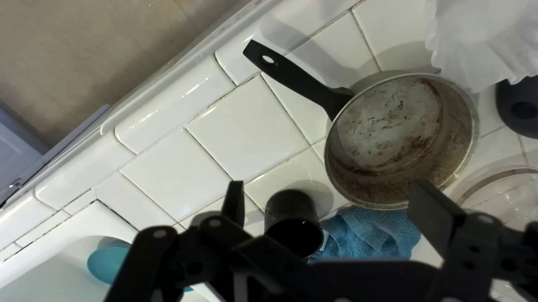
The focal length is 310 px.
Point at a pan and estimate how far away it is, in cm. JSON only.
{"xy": [391, 126], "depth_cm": 36.6}
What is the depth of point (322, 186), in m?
0.42
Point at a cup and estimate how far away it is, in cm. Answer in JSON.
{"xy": [291, 205], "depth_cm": 38.4}
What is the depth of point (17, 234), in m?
0.45
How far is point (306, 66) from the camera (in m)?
0.33
